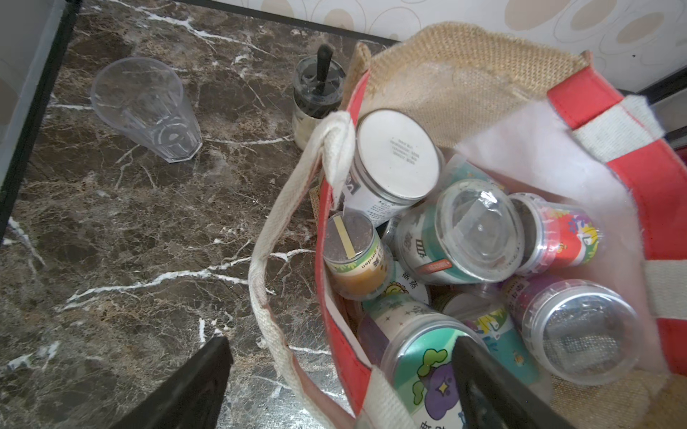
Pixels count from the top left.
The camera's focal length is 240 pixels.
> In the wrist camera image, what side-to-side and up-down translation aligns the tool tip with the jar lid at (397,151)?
4.9 centimetres right and 4.0 centimetres up
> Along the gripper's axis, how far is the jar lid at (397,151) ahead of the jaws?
14.5 centimetres
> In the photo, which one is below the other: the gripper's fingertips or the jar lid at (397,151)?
the gripper's fingertips
